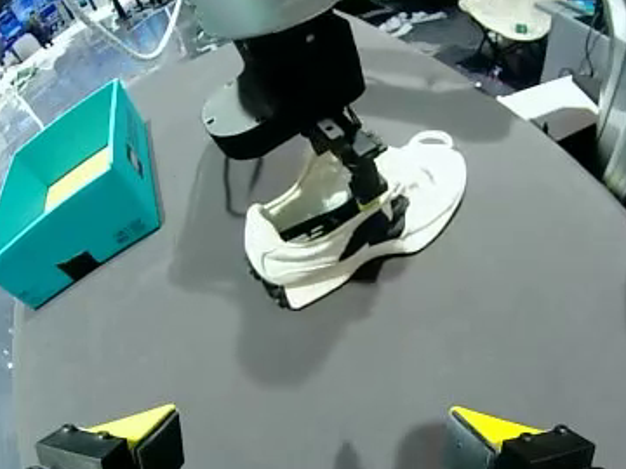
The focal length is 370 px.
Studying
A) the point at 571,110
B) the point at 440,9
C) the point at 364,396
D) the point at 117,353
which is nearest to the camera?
the point at 364,396

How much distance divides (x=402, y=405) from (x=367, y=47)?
0.739 m

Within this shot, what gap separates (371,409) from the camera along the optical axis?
12.92 inches

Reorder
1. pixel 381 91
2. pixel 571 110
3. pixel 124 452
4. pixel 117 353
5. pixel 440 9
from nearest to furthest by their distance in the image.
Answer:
pixel 124 452
pixel 117 353
pixel 381 91
pixel 571 110
pixel 440 9

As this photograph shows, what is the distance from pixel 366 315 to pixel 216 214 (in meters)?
0.271

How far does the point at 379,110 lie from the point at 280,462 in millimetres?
544

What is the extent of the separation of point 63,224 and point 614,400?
0.731m

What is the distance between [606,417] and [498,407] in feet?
0.431

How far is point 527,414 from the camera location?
28.6cm

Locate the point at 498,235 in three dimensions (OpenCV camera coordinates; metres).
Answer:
(0.226, -0.004, 0.412)

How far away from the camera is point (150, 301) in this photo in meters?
0.464

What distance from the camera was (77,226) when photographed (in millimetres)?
460

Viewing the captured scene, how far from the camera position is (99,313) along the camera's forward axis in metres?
0.472

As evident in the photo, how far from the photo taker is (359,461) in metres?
0.299

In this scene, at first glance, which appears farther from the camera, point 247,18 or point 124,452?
point 247,18

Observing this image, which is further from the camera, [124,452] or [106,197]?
[106,197]

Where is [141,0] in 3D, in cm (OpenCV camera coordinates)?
(-301.4, -421.9, 501.8)

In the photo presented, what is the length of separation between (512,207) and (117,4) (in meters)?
6.967

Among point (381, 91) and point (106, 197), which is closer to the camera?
point (106, 197)

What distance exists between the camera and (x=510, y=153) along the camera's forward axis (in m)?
0.488

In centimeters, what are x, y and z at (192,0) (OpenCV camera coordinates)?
(-6.7, -13.1, 16.6)

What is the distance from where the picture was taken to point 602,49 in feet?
2.629

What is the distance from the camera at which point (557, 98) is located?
0.889 m
